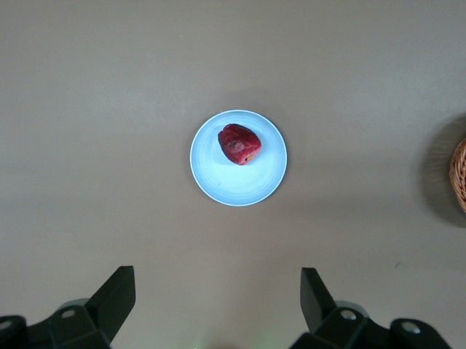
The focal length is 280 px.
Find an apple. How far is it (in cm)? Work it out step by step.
Position in the image: (239, 143)
Opposite edges: (223, 128), (253, 158)
Apparent size = √((253 - 223)² + (158 - 128)²) = 42 px
Actual size ≈ 8.2 cm
Depth = focal length × actual size / apparent size = 280 × 8.2 / 42 = 54.7 cm
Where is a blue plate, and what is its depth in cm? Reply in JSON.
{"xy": [247, 186], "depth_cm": 60.6}
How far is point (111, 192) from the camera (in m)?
0.63
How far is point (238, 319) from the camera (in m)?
0.67
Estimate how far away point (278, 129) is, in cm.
58.8
